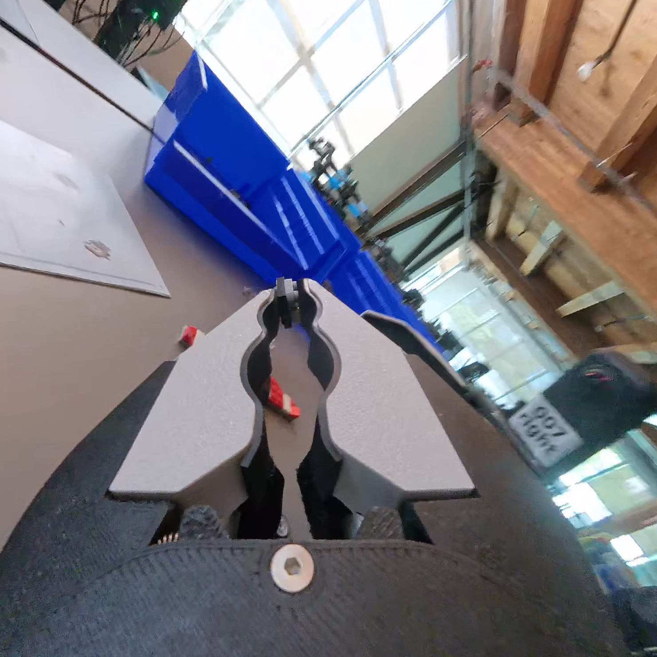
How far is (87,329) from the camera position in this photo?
6.57 inches

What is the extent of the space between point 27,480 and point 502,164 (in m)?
5.76

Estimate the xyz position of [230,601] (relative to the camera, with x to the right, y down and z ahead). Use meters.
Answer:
(-0.013, 0.036, 0.046)

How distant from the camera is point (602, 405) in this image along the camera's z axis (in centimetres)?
23.5

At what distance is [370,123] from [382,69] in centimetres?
62.1

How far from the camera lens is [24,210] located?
17.6cm

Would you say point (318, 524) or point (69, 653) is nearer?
point (69, 653)

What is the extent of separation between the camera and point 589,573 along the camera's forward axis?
5.8 cm

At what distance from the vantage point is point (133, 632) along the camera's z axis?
0.138 feet

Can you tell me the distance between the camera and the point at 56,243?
181mm

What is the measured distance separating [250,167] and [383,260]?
384.7cm

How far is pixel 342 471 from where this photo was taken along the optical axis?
71 millimetres

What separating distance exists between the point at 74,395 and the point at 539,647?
16.4cm

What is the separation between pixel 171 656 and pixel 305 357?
0.35 metres

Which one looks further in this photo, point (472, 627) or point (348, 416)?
point (348, 416)

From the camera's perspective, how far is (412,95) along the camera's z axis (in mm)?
4179

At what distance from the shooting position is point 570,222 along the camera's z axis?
4.55 meters

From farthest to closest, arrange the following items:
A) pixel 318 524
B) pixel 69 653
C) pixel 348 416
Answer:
pixel 318 524 → pixel 348 416 → pixel 69 653

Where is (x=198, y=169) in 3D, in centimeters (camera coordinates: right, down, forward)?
(-12.2, -14.7, 31.7)

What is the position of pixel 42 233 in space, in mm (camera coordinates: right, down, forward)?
(-156, -52, 177)

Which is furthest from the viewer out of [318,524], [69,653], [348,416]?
[318,524]

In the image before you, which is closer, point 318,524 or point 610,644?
point 610,644

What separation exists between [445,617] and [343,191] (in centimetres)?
251.9
